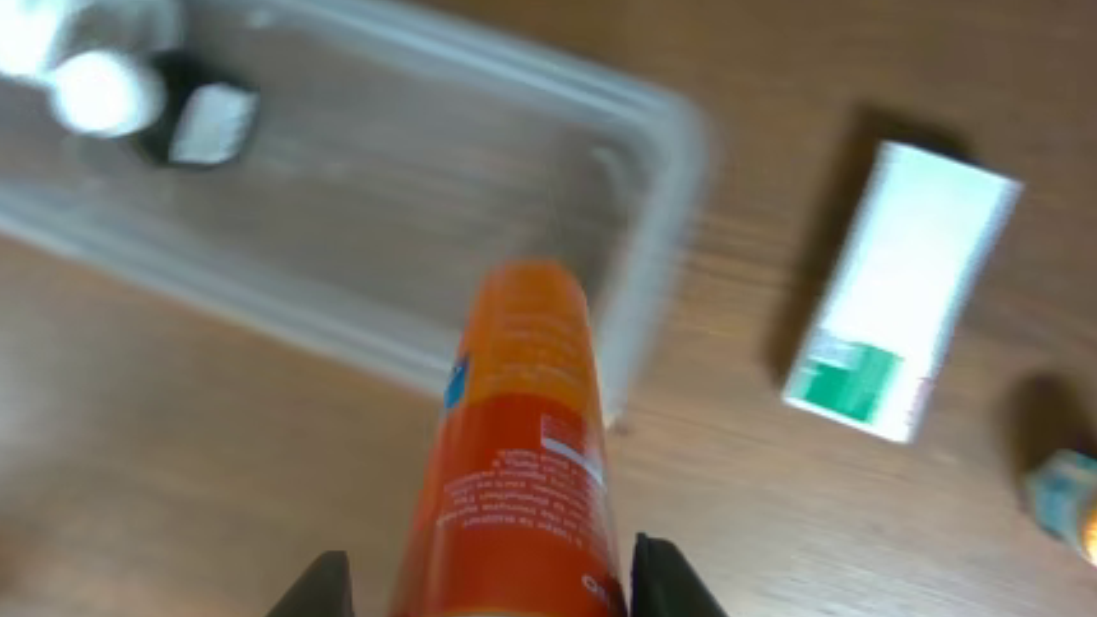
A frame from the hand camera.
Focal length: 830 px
[request] The green-and-white box: how wide?
1. 18.9 centimeters
2. 2.8 centimeters
3. 9.9 centimeters
4. 5.2 centimeters
[reply] 4. 5.2 centimeters
[request] The white cap located at [103, 82]: how wide?
1. 7.9 centimeters
2. 4.1 centimeters
[reply] 2. 4.1 centimeters
[request] How far is the container located at [450, 154] away from the green-and-white box located at [937, 205]?
1. 21.7 centimeters
2. 45.6 centimeters
[reply] 1. 21.7 centimeters
[request] how long the green-and-white box is?
1. 7.7 centimeters
2. 11.9 centimeters
3. 5.0 centimeters
4. 18.4 centimeters
[reply] 2. 11.9 centimeters
[request] What is the distance between the camera and the white cap located at [103, 82]?
1. 7.0 centimeters
2. 30.7 centimeters
3. 14.6 centimeters
4. 64.5 centimeters
[reply] 2. 30.7 centimeters
[request] So how far away from us is the green-and-white box in this picture?
1. 17.5 centimeters
2. 34.8 centimeters
3. 69.3 centimeters
[reply] 2. 34.8 centimeters
